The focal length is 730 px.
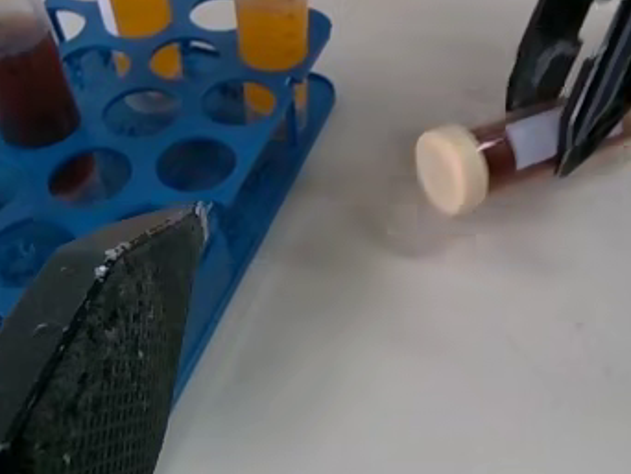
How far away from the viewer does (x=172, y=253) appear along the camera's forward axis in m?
0.09

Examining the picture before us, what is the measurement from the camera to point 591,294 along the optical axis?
27.7 centimetres

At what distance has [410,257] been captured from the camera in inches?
11.40

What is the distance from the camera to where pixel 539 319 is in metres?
0.27

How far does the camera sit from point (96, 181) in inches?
10.44

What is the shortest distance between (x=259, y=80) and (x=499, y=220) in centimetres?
11.3

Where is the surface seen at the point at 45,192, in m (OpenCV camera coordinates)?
(-0.089, -0.015, 0.254)

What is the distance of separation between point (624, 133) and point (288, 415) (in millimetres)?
191

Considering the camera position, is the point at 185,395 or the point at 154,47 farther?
the point at 154,47

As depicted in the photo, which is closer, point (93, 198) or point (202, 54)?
point (93, 198)

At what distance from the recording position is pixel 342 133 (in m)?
0.33

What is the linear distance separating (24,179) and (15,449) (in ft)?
0.70

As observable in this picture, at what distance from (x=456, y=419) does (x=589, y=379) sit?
0.05m

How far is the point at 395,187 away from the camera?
1.026 feet

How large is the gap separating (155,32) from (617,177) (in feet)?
0.69

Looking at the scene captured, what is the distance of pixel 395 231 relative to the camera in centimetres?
29.8

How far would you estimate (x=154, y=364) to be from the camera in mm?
85

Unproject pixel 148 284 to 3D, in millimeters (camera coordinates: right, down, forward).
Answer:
(-18, 5, 84)

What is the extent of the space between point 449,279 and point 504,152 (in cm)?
5.4

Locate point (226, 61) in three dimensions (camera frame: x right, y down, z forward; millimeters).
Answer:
(-36, -71, 297)

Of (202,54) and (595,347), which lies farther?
(202,54)
